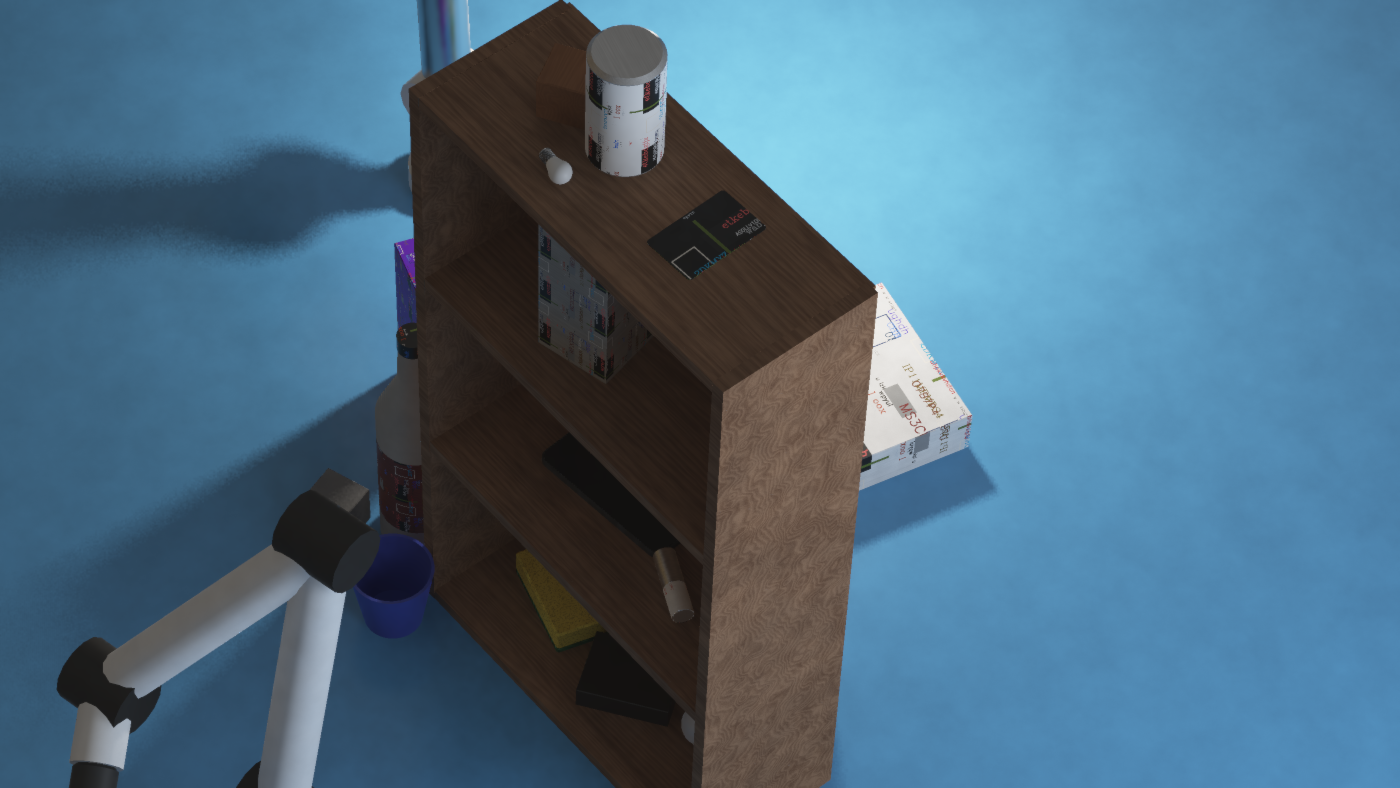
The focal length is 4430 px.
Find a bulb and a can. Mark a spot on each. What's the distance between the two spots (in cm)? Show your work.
Bulb: pixel (556, 167), depth ~ 363.7 cm
Can: pixel (625, 100), depth ~ 357.6 cm
Offset across the image ~ 7.7 cm
Depth offset = 363.7 - 357.6 = 6.1 cm
Total distance = sqrt(offset across the image**2 + depth offset**2) = sqrt(7.7**2 + 6.1**2) = 9.8 cm
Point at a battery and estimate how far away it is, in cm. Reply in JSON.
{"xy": [673, 585], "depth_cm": 396.8}
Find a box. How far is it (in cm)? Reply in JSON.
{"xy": [621, 684], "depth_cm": 418.3}
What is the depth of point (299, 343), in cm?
447.0
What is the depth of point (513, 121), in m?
3.691
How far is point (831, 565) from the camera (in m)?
3.867
